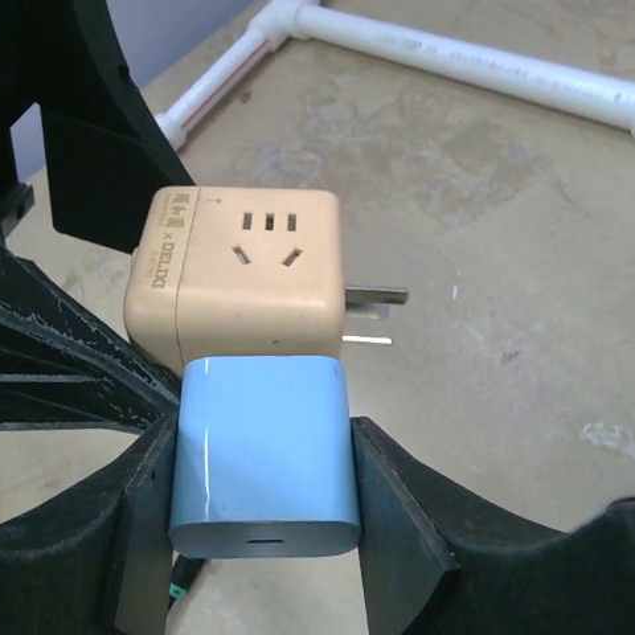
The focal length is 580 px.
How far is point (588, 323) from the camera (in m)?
0.305
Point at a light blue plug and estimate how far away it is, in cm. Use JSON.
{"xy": [266, 490], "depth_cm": 12.1}
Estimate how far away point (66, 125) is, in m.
0.178
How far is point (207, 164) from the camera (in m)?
0.496
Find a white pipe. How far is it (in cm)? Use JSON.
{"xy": [593, 95], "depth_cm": 34.6}
